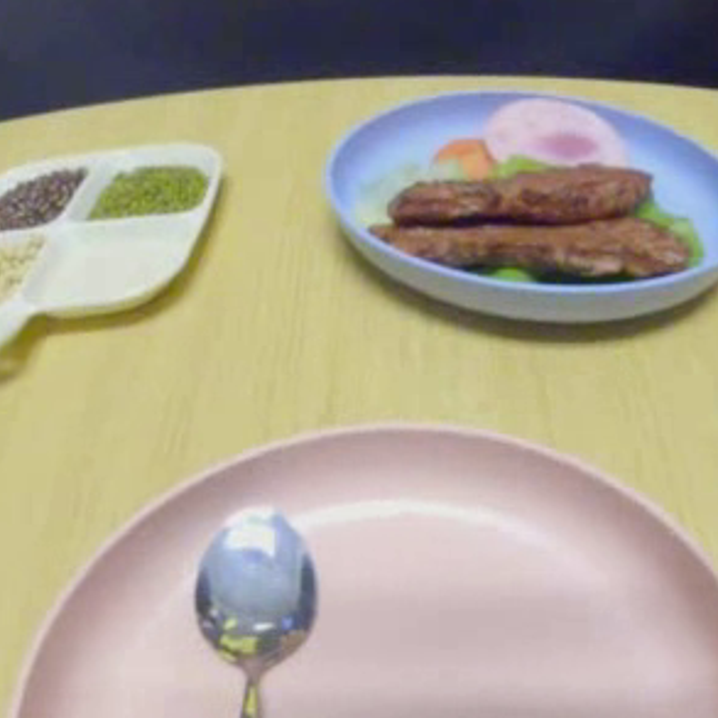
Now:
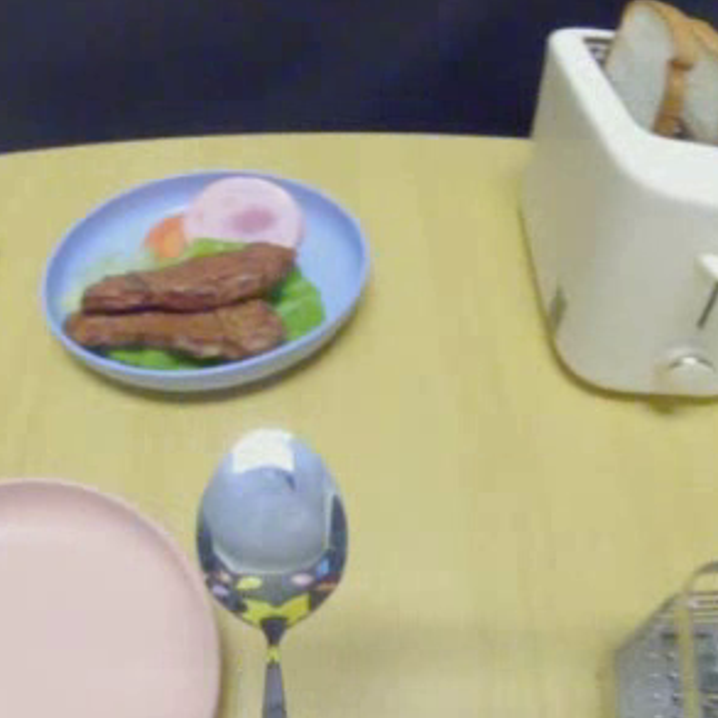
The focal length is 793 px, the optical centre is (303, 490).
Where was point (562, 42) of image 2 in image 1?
out of view
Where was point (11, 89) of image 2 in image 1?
[203, 29]
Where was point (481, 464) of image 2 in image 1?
out of view
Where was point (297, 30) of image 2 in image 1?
out of view
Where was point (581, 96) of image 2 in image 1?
out of view
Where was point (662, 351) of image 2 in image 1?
out of view
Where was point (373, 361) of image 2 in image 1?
out of view
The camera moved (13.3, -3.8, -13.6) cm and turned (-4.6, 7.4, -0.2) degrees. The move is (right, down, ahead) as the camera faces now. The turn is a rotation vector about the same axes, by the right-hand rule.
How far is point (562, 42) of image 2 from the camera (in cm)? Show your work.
In image 1: out of view, so can't triangulate
Depth by eye: about 40.0 cm
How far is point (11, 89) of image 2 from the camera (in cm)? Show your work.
In image 1: (203, 29)
Lens distortion: too large to triangulate
Depth by eye: about 62.7 cm
